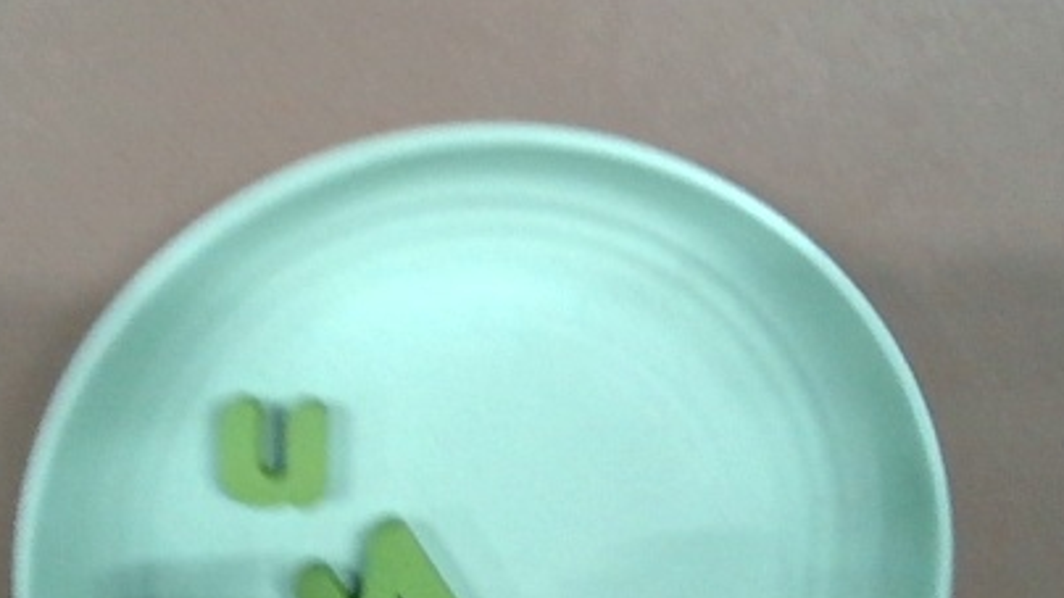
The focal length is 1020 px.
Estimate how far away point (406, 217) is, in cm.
21.0
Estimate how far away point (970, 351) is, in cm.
23.7
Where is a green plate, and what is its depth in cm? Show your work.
Pixel: (641, 420)
Edges: (30, 462), (947, 521)
Size in the image = √((947 - 30)² + (521 - 462)²) = 919 px
Physical size ≈ 19.1 cm
Distance from the camera = focal length · physical size / size in the image = 1020 · 19.1 / 919 = 21.2 cm
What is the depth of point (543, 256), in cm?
21.7
